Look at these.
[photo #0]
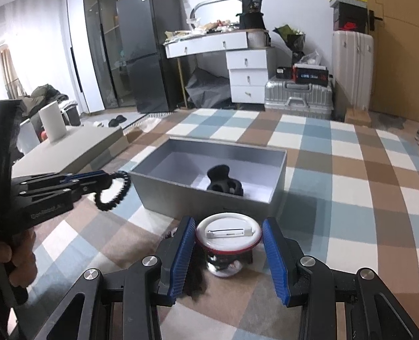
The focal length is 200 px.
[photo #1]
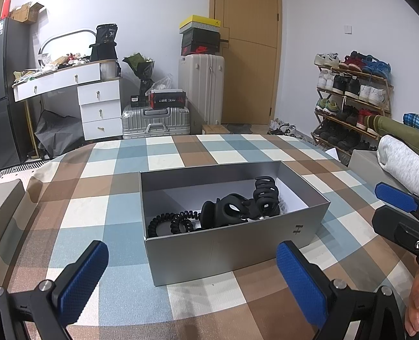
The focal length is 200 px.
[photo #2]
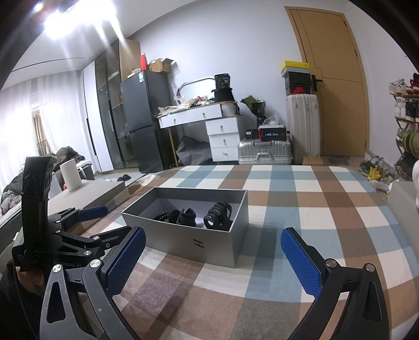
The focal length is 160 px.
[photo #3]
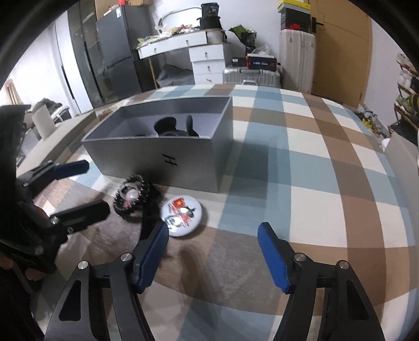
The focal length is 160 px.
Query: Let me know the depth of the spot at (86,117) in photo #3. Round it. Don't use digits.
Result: thirty centimetres
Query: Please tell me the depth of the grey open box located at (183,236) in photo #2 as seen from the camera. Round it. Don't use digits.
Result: nineteen centimetres
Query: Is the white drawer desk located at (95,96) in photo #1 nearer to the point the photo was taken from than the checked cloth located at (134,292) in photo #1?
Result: no
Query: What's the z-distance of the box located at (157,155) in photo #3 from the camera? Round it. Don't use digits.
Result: fourteen centimetres
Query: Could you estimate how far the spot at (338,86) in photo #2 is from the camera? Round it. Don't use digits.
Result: one hundred twenty-five centimetres
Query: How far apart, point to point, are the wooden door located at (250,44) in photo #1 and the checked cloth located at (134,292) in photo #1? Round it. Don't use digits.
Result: two hundred thirty-three centimetres
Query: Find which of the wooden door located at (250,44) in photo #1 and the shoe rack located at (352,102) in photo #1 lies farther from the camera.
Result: the wooden door
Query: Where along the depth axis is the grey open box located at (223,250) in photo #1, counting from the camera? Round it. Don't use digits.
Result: fifteen centimetres
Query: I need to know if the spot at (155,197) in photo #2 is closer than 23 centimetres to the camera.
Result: no
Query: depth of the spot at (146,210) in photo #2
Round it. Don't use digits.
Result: twenty-seven centimetres
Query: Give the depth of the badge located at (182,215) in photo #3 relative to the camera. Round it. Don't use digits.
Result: fourteen centimetres
